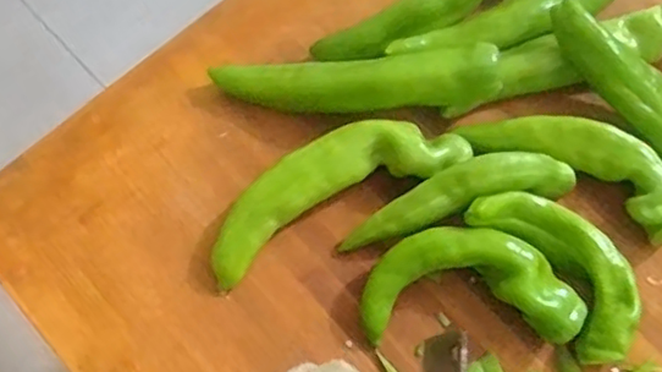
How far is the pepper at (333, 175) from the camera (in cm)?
50.7
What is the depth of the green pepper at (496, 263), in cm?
48.0
